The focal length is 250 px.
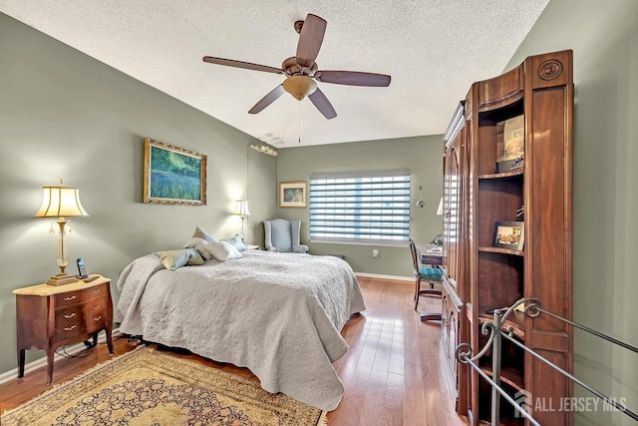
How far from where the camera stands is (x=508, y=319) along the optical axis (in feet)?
4.56

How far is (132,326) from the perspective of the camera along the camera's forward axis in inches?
96.7

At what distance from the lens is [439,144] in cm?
459

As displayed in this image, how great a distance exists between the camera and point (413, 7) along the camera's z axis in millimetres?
1845

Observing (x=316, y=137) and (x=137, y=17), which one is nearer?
(x=137, y=17)

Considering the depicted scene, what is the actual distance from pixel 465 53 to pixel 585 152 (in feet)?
5.26

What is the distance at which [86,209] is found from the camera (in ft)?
8.02

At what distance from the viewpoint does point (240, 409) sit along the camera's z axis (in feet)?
5.47

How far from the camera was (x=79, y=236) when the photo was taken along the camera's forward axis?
239 cm

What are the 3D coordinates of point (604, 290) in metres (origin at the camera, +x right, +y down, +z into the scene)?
(1.29, 0.35, 1.13)

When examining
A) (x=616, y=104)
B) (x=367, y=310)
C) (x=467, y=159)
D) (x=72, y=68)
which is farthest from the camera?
(x=367, y=310)

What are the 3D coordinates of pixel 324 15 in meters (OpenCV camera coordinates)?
(0.04, -1.53, 1.95)

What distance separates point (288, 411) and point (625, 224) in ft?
6.68

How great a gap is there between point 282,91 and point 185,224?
2.34m

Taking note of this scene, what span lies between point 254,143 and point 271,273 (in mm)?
3328

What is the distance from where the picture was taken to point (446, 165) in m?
2.43

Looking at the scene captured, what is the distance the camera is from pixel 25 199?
206 cm

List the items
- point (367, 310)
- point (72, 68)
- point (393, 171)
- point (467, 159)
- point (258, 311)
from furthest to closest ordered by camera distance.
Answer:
point (393, 171) → point (367, 310) → point (72, 68) → point (258, 311) → point (467, 159)

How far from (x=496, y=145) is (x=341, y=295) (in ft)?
6.19

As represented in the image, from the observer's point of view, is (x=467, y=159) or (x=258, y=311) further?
(x=258, y=311)

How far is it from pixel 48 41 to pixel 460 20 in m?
3.47

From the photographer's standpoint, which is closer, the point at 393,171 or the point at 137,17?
the point at 137,17

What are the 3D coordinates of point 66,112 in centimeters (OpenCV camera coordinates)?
(-233, -93, 231)
